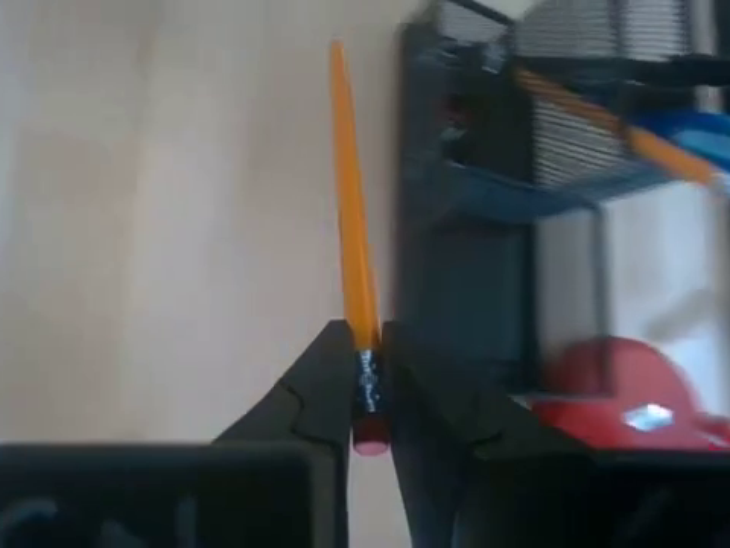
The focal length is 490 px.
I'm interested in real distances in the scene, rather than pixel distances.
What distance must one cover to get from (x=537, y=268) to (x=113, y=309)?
245 millimetres

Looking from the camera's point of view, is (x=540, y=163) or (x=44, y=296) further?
(x=540, y=163)

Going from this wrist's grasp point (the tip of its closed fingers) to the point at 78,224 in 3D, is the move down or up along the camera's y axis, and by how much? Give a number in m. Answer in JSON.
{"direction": "up", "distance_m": 0.038}

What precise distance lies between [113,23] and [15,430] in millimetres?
171

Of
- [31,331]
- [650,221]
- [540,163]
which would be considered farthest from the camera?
[650,221]

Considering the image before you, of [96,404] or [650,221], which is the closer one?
[96,404]

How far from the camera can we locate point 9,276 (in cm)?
17.1

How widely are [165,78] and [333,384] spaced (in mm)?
192

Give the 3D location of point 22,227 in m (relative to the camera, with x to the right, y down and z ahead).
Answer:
(-0.131, -0.018, 0.175)

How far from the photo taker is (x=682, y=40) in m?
0.23

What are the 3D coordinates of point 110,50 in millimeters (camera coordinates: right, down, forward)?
(-110, -96, 201)

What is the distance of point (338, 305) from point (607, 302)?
209 mm

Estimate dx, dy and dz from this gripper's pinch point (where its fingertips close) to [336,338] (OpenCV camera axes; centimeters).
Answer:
(-0.6, -0.6, -1.5)

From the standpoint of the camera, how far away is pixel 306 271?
235 millimetres

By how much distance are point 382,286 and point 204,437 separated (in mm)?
113

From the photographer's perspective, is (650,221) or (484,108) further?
(650,221)

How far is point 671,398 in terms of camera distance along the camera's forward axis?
33.0 cm

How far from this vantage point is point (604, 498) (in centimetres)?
3.7

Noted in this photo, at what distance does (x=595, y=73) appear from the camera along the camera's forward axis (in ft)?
0.79

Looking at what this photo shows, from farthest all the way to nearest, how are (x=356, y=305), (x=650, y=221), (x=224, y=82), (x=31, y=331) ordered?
(x=650, y=221) → (x=224, y=82) → (x=31, y=331) → (x=356, y=305)

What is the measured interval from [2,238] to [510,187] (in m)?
0.23

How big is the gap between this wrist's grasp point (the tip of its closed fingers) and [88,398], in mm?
131

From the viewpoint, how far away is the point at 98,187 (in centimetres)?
19.1

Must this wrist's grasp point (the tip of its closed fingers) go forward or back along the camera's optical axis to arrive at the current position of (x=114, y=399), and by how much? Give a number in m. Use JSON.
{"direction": "forward", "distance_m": 0.075}

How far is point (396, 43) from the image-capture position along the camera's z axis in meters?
0.28

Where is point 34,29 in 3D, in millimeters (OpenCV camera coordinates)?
(-135, -100, 186)

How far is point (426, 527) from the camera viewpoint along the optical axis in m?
0.07
